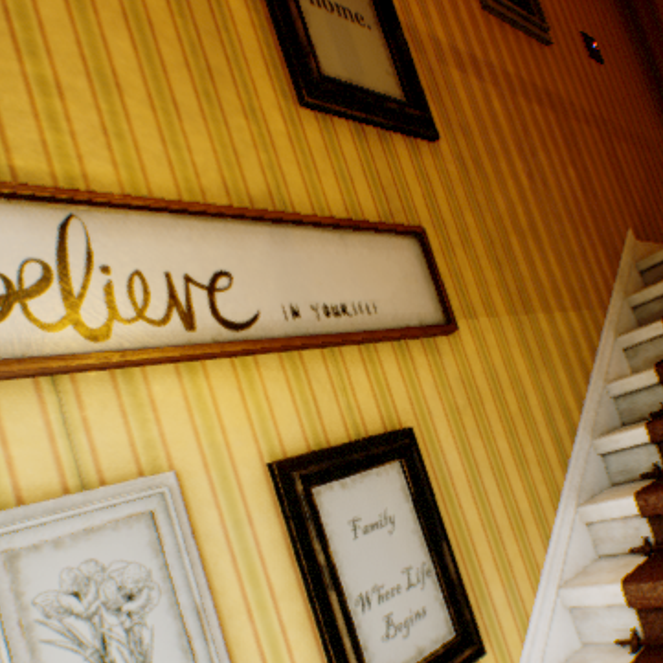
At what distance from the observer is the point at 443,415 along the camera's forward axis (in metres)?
2.05

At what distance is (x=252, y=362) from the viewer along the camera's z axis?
5.33 feet

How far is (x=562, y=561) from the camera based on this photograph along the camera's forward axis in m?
2.16

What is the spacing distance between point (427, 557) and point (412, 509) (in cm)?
15

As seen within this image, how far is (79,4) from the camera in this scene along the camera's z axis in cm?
175

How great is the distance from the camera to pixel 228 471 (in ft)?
4.73

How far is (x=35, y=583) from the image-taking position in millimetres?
1081

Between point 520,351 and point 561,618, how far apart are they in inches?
43.4

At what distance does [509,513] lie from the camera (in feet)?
6.81

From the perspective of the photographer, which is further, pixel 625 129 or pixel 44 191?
pixel 625 129

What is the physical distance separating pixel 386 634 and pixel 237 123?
5.22 feet

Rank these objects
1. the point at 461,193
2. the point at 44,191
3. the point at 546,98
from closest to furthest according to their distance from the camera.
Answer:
the point at 44,191 < the point at 461,193 < the point at 546,98

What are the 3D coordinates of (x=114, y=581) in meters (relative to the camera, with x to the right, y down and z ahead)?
(-0.45, 0.52, 1.16)

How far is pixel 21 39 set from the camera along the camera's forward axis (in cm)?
159

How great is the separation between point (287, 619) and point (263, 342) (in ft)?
2.37

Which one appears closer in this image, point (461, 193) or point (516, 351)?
point (516, 351)

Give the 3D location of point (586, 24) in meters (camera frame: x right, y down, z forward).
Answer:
(1.99, -2.32, 4.92)

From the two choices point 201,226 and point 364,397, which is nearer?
point 201,226

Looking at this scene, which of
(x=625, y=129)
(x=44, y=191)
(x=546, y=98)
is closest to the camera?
(x=44, y=191)

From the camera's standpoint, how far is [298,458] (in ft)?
5.10

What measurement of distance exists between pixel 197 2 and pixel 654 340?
2.61 metres

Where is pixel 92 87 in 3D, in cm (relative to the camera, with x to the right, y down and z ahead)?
(-61, -61, 167)

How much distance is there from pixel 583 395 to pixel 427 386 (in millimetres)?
1131
